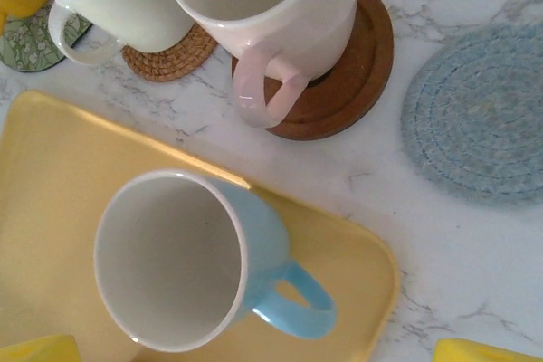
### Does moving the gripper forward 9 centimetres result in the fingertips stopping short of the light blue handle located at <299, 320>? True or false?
false

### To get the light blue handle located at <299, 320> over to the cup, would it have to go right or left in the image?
left

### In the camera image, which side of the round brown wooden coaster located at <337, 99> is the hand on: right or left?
left

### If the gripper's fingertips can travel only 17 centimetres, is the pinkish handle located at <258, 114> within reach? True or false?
true

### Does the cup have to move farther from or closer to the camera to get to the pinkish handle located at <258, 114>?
closer

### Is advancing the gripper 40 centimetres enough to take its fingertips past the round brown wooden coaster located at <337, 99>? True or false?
true

